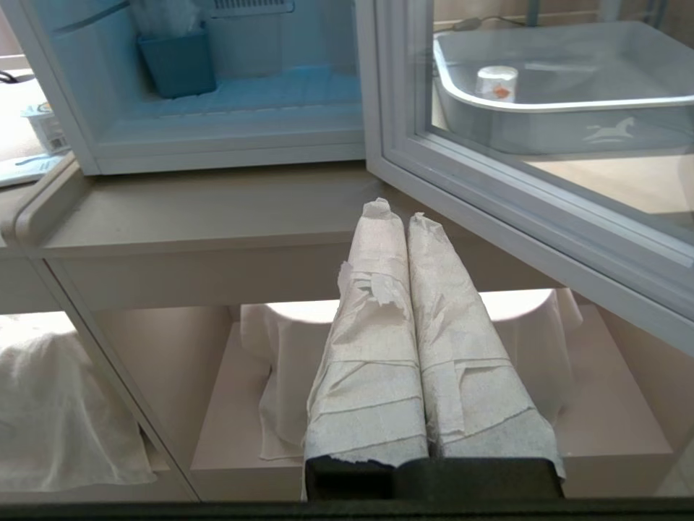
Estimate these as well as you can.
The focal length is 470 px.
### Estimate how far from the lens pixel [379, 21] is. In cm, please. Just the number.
40.3

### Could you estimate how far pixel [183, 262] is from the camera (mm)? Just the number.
499

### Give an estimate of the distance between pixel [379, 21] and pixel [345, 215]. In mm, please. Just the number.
181

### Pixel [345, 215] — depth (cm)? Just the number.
48.6

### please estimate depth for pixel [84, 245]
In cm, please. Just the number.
48.6

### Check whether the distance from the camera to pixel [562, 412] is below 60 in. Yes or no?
yes

